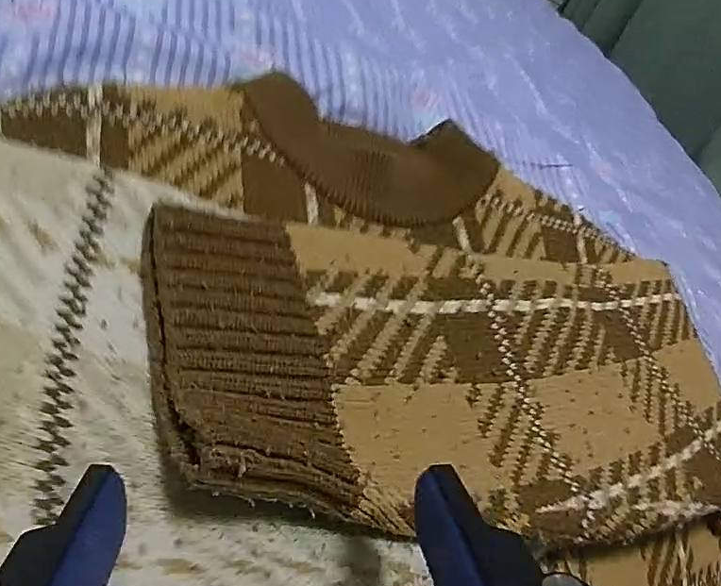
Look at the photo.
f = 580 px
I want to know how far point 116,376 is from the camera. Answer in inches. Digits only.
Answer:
4.9
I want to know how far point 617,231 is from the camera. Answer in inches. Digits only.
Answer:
13.8
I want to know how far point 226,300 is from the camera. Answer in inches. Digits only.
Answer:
6.0
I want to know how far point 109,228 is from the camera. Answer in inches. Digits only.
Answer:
5.7
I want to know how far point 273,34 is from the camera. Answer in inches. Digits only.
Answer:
10.6
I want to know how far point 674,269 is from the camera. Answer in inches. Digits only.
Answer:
14.6
